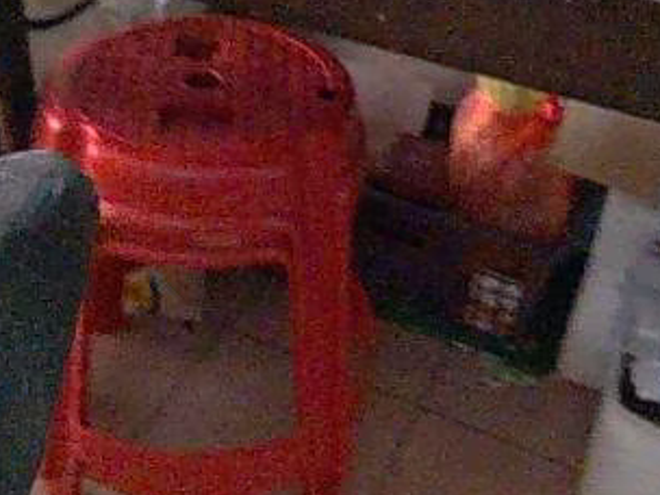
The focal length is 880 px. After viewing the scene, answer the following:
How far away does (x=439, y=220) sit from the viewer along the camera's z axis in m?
1.03

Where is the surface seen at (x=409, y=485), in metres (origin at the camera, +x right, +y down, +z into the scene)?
(0.081, 0.246, 0.959)

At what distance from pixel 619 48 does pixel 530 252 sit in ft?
1.97

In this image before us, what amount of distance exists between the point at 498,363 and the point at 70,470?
0.51 metres

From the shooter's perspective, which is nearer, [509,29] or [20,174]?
[20,174]

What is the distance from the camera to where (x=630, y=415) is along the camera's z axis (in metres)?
0.81

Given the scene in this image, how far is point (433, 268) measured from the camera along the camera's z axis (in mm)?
1076

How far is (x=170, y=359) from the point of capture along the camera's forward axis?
105.2cm

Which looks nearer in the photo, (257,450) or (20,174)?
(20,174)

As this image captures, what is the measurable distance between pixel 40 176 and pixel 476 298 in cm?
101.1

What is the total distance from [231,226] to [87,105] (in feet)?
0.52

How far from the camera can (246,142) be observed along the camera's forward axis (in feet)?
2.26

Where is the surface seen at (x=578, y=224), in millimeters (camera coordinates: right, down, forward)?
(277, -27, 1006)

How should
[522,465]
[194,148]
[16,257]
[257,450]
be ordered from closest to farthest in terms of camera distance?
[16,257]
[194,148]
[257,450]
[522,465]

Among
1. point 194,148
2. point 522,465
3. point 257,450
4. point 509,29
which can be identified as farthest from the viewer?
point 522,465

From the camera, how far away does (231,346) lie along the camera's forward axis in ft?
3.53

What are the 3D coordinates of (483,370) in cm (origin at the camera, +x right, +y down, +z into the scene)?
(18.0, 14.3, 107.6)

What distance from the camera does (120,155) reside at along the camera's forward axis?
0.67 m

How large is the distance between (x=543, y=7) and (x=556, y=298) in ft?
2.18

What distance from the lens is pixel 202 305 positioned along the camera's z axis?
111.9 cm

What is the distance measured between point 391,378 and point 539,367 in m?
0.18

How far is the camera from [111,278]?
1.01 metres
